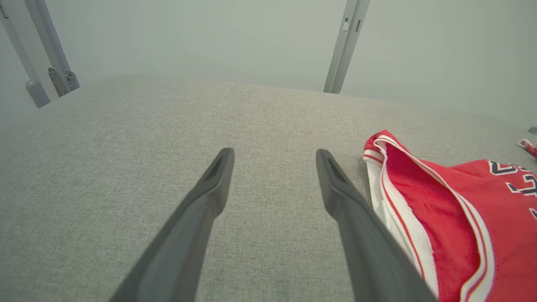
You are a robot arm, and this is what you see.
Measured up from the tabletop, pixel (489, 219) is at 2.5 centimeters.
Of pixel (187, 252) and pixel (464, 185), pixel (187, 252) is higher.
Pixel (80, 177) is 0.0 centimeters above the tabletop.
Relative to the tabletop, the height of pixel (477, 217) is 2.7 centimeters.
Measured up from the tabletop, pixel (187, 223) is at 11.7 centimeters.
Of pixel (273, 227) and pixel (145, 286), pixel (273, 227) is lower.
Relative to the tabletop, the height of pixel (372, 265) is 11.9 centimeters.
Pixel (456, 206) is 2.1 centimeters above the tabletop.
